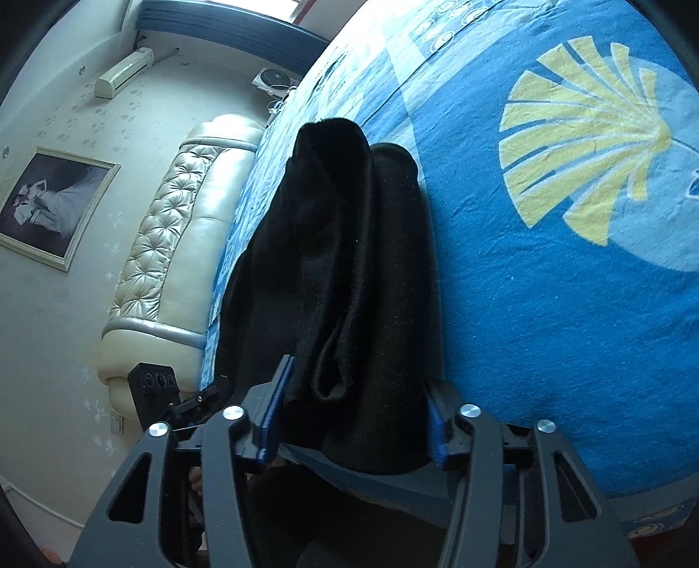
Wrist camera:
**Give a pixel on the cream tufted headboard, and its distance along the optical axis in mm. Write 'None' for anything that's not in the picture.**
(175, 244), 1161mm

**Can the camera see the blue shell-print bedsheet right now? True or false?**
True.

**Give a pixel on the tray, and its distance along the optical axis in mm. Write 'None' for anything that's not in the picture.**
None

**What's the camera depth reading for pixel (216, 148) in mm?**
The depth is 1421mm.

